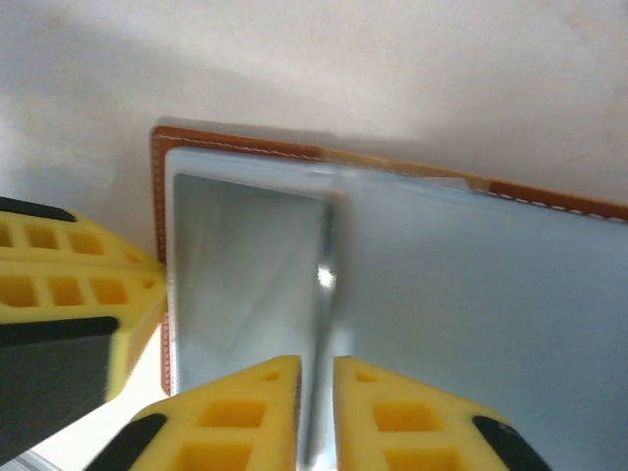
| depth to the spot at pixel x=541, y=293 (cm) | 9.3 |
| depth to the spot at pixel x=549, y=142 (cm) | 8.7 |
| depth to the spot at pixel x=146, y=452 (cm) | 5.4 |
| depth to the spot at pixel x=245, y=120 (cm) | 11.2 |
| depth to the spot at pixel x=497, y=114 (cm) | 8.9 |
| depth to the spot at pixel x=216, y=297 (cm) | 13.0 |
